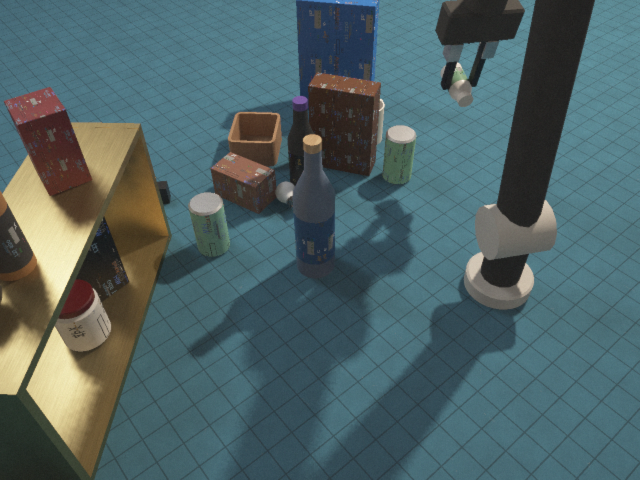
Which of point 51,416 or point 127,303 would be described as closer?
point 51,416

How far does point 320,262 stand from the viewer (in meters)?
1.094

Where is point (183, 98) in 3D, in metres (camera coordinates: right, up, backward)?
(-0.376, 0.390, -1.587)

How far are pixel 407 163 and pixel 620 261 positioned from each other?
47.4 centimetres

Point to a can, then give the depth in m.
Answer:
[399, 154], 1.253 m

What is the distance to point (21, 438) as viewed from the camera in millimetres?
723

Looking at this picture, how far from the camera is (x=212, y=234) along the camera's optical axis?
44.07 inches

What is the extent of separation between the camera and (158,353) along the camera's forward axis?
100.9 centimetres

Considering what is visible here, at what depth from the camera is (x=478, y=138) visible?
56.69 inches

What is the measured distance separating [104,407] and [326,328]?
1.284 feet

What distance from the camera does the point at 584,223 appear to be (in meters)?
1.222

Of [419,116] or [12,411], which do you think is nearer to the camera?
[12,411]

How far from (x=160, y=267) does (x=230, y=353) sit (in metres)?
0.255

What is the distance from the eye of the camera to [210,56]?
5.745 ft

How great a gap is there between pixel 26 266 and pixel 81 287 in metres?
0.203

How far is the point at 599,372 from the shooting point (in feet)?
3.185

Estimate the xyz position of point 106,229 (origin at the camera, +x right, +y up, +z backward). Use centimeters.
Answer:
(-37.0, 1.8, -99.8)
